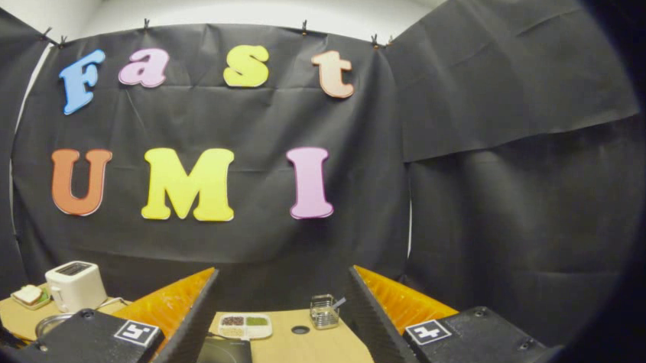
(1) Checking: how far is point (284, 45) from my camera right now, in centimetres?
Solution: 106.8 cm
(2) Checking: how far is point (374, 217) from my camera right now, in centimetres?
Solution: 102.0 cm
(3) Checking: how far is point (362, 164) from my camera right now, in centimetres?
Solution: 105.4 cm
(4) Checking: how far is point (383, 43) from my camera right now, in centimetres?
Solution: 123.5 cm
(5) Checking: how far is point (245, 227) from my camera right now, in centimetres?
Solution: 87.9 cm
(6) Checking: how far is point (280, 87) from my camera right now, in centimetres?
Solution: 101.1 cm
